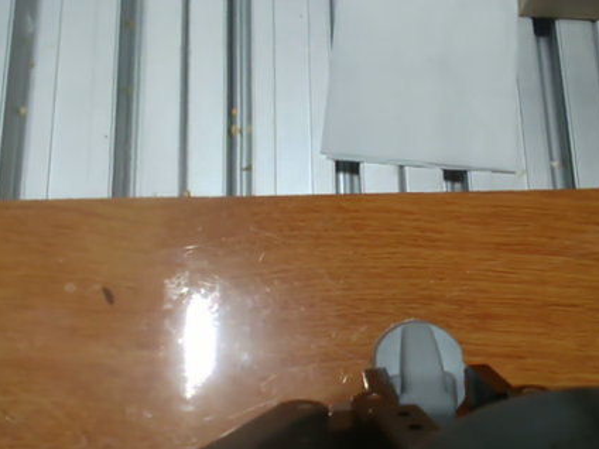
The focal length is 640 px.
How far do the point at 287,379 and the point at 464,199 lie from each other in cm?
10.1

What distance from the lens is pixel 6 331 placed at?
0.243m

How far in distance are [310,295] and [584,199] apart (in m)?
0.121

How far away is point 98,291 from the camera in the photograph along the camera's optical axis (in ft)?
0.811

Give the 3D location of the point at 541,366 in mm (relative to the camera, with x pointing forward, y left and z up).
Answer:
(243, -93, -55)

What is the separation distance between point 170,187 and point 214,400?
0.283ft

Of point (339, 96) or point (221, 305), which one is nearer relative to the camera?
point (221, 305)

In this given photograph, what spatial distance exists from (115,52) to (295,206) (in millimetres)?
102

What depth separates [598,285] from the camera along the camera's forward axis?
9.93 inches

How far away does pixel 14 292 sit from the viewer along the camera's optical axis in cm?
24.6

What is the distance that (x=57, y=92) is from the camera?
27.0cm

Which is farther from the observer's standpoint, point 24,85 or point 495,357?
point 24,85

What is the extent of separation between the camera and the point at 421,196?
26.0 centimetres

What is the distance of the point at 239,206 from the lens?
257mm

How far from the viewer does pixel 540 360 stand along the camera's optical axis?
0.801 ft

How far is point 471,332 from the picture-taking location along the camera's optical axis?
24.6 cm

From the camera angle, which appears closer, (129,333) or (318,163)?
(129,333)

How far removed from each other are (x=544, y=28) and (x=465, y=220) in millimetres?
101

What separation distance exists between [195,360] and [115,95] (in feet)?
0.379

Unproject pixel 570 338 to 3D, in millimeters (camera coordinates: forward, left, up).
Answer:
(247, -106, -44)

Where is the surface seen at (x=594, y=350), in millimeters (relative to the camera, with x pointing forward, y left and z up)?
(246, -115, -49)
